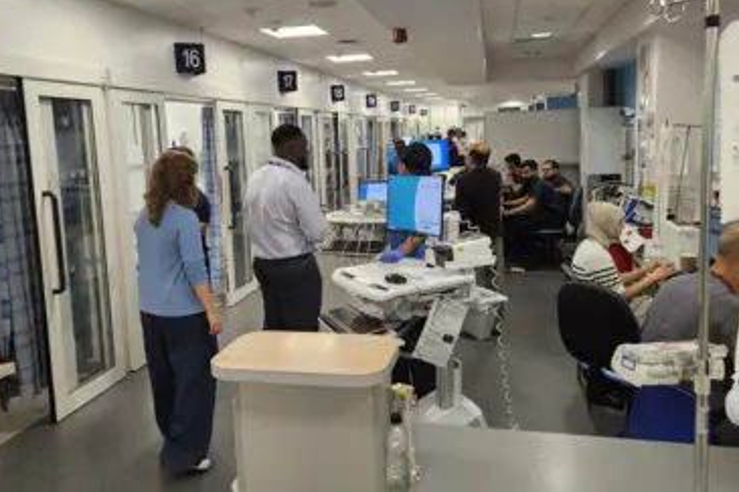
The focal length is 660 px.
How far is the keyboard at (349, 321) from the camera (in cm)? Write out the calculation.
Endpoints: (319, 319), (382, 321)
Physical span ~ 30.8 cm
Span in the image = sqrt((382 - 319)**2 + (321 - 319)**2) = 63 px
Depth = focal length * physical span / span in the image = 660 * 30.8 / 63 = 322.7 cm
